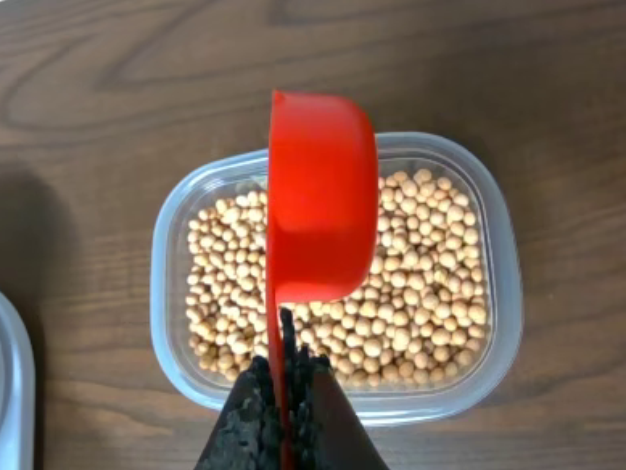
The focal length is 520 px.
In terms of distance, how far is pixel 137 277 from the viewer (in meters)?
0.332

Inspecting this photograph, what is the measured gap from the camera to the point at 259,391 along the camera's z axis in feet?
0.284

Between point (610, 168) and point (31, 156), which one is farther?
point (31, 156)

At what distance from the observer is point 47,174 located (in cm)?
37.0

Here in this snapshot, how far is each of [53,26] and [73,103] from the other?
0.248 ft

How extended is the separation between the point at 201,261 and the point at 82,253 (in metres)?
0.140

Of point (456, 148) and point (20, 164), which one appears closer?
point (456, 148)

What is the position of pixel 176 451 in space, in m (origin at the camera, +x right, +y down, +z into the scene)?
(-0.081, 0.127, 0.305)

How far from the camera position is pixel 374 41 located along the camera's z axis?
0.312 meters

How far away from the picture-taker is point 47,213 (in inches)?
14.34

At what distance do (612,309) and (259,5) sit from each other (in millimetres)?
269

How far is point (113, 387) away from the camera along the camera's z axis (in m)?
0.324

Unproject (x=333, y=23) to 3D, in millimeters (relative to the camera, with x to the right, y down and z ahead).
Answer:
(13, -132, 322)

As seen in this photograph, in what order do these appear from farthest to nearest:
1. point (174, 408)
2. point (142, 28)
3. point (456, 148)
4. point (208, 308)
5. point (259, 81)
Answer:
point (142, 28) > point (259, 81) > point (174, 408) > point (208, 308) > point (456, 148)

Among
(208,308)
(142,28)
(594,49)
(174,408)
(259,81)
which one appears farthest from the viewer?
(142,28)

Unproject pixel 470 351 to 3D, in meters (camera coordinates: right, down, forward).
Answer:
(0.062, 0.046, 0.214)

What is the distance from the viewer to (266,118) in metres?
0.324

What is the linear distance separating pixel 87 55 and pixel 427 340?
32.2 cm

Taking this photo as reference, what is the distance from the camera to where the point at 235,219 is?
255mm

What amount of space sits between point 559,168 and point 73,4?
1.205 ft

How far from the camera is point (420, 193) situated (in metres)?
0.234

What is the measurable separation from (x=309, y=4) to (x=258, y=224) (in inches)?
6.40

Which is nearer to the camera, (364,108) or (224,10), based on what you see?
(364,108)
